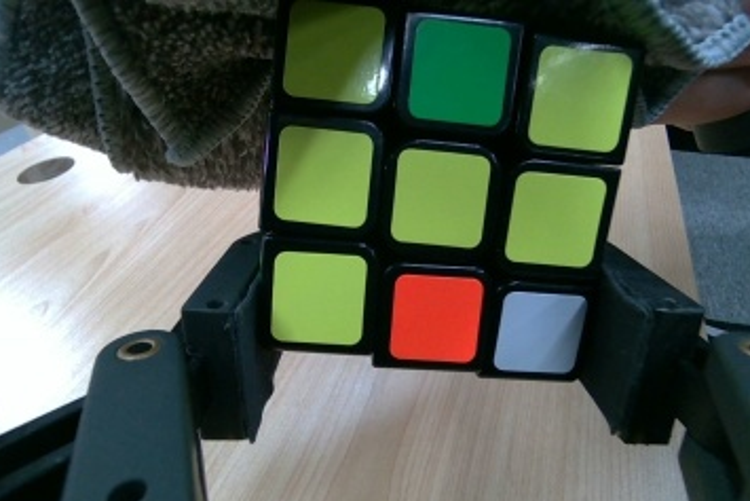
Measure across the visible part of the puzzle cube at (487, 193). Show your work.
Actual size ≈ 5.9 cm
Edge pixels: (268, 174), (611, 204)
Size in pixels = √((611 − 268)² + (204 − 174)²) = 344 px
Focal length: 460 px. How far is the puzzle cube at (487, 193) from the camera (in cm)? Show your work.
Distance = focal length × actual size / size in pixels = 460 × 5.9 / 344 = 7.9 cm
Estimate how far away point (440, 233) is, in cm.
8.0
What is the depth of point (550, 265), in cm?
8.2
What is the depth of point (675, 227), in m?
0.274
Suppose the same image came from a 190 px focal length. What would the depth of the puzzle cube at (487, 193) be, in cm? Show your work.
Distance = focal length × actual size / size in pixels = 190 × 5.9 / 344 = 3.3 cm
